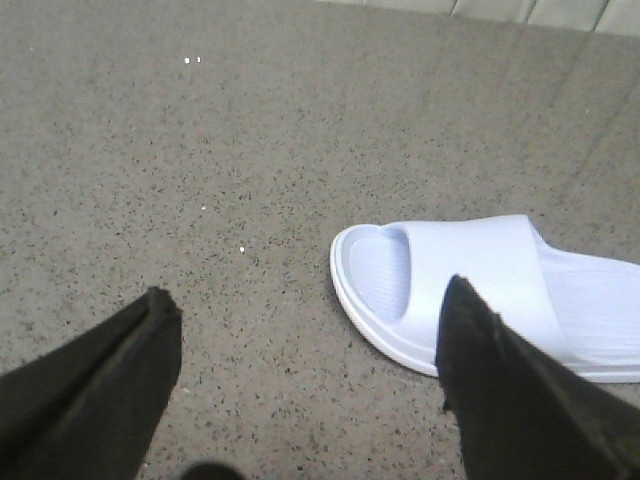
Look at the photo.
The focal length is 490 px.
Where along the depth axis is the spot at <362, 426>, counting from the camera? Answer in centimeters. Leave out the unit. 26.8
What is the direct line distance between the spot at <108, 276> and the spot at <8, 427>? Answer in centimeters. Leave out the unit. 27.3
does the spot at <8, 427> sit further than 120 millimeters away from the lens no
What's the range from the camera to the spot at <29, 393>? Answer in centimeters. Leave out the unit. 6.8
